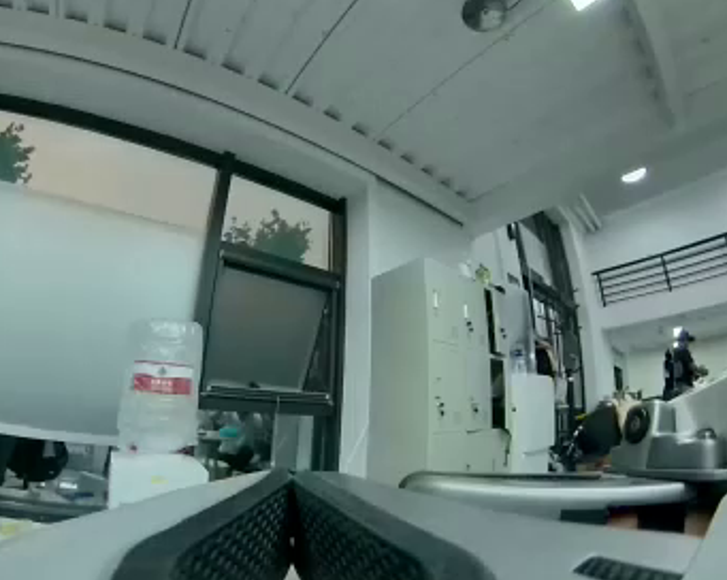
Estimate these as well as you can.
Input: Is distance camera to the spot at pixel (178, 327) smaller than 4 ft?
Output: Yes
Input: How far from the camera would you say the spot at pixel (75, 436) is? Reply in plain English.
Output: I'd say 3.3 ft.
Input: Depth to the spot at pixel (107, 378), please. Reply in plain English.
Output: Estimated at 3.9 ft.
Input: What's the as-the-crow-flies distance from the spot at pixel (107, 378) to the spot at pixel (421, 252)? Reply in plain English.
Output: About 7.2 ft, straight-line.
Input: Between the spot at pixel (534, 233) and the spot at pixel (75, 436), what's the distance? Reply in plain English.
Output: Around 21.6 ft, point to point.
Input: From the spot at pixel (178, 327), how far is the spot at pixel (241, 195)? Reply in plain English.
Output: About 4.3 ft, straight-line.
Input: i need the depth for the spot at pixel (566, 160)
Reply in plain English.
Output: Depth: 7.9 ft.
Input: Estimate the distance between the camera and the spot at pixel (534, 233). Reply in plain English.
Output: Estimated at 18.5 ft.
